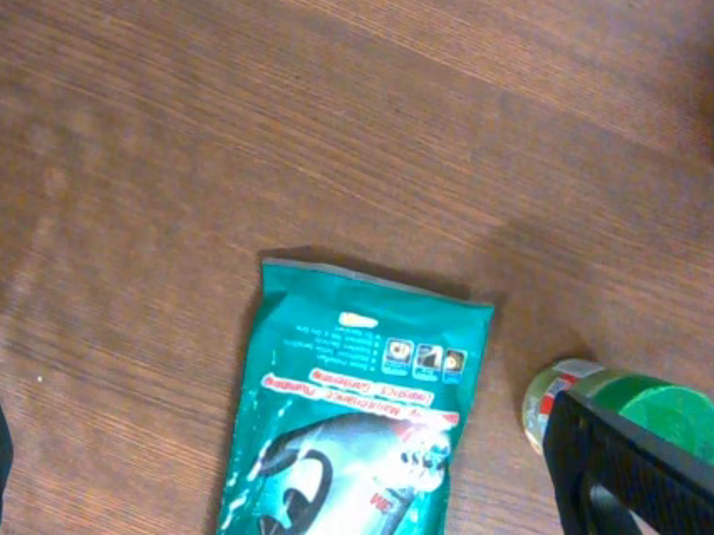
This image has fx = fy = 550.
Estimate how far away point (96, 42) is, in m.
0.345
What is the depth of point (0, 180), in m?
0.334
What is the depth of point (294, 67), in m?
0.350
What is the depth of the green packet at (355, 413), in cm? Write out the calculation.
True size ≈ 12.7 cm
Endpoints: (242, 393), (459, 433)
Size in pixels = √((459 - 242)² + (433 - 393)²) = 221 px
Distance = focal length × true size / size in pixels = 550 × 12.7 / 221 = 31.6 cm
